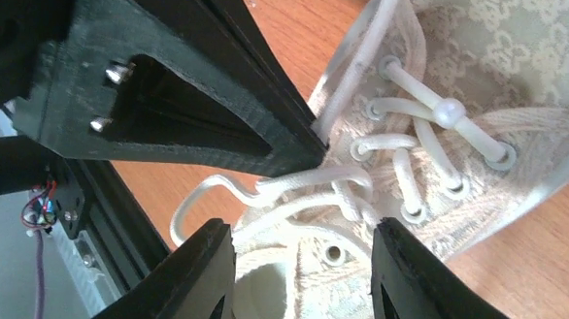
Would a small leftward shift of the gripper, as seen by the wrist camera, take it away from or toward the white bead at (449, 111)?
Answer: away from
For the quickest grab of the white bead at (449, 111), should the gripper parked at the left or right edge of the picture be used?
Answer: right
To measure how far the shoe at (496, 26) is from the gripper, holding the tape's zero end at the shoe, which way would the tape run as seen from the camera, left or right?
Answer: left
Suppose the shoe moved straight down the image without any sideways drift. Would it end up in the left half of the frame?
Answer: no
